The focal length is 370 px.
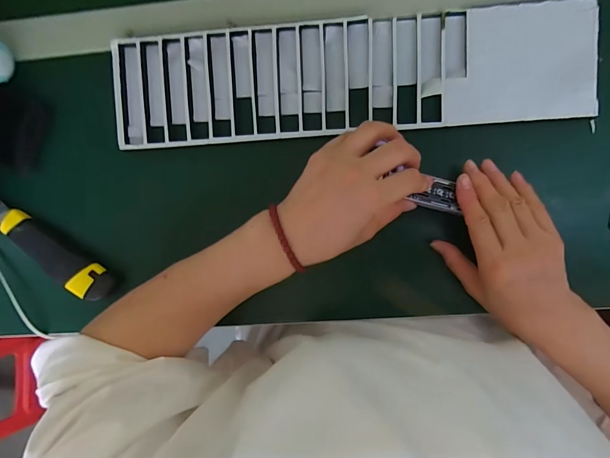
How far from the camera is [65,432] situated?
26.7 cm

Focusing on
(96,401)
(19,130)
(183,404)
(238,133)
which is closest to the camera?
(96,401)

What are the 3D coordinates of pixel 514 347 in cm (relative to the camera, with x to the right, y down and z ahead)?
(18.9, 10.7, 30.7)

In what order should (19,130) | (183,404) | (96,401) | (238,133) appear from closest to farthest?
(96,401) < (183,404) < (238,133) < (19,130)

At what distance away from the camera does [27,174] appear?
1.443 ft

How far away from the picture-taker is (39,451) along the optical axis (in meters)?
0.260

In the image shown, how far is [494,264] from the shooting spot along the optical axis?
29.1cm

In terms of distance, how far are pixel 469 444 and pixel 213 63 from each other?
1.315 feet

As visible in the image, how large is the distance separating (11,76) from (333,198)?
1.237 feet

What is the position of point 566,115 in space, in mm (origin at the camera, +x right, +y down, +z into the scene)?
(251, -109, 336)

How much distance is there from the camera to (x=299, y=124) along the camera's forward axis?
1.244 ft

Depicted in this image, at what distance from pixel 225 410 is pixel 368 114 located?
11.92 inches

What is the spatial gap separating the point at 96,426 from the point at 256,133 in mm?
283

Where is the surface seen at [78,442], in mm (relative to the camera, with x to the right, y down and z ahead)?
(-153, 146, 255)

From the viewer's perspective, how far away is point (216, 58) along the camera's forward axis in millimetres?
395

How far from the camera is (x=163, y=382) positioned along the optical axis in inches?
11.90

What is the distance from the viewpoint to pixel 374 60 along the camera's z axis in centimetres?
36.9

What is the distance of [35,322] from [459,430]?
0.466 m

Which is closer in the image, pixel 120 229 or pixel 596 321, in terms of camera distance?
pixel 596 321

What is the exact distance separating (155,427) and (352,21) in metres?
0.393

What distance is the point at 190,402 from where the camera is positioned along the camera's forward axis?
30.7 cm

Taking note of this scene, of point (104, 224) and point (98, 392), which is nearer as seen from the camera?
point (98, 392)

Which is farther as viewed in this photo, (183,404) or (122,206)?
(122,206)
